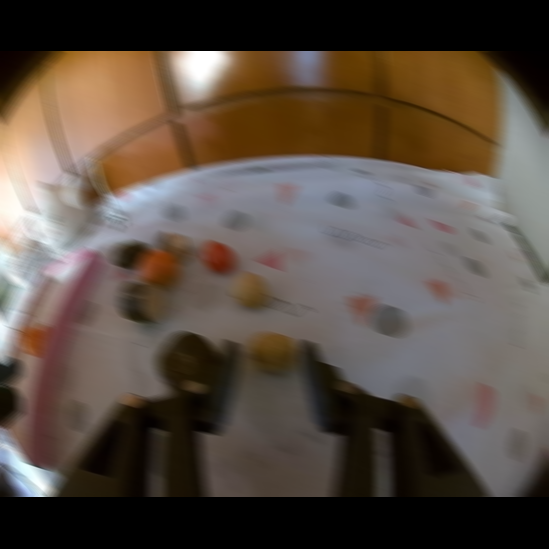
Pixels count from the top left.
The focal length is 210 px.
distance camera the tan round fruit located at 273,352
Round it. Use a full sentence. From the viewpoint of this photo, the tan round fruit located at 273,352 is 12 centimetres away.
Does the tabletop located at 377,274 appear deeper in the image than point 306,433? Yes
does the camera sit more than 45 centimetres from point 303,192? No
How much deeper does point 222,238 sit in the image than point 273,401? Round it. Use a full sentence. Compared with point 273,401, point 222,238 is farther from the lens by 12 centimetres.
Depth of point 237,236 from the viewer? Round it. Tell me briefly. Along the camera's viewing axis, point 237,236 is 23 centimetres out.
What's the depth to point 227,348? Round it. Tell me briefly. Looking through the camera, point 227,348 is about 11 centimetres away.
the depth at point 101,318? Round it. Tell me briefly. The range from the camera to point 101,318 is 17 centimetres.
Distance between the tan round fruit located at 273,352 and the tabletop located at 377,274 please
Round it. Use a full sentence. Measured in 3D, the distance from the tan round fruit located at 273,352 to the tabletop located at 377,274 is 12 centimetres.
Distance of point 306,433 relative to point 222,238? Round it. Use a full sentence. Measured point to point, point 222,238 and point 306,433 are 21 centimetres apart.
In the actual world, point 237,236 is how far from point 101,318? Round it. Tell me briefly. As the crow flies, point 237,236 to point 101,318 is 18 centimetres.
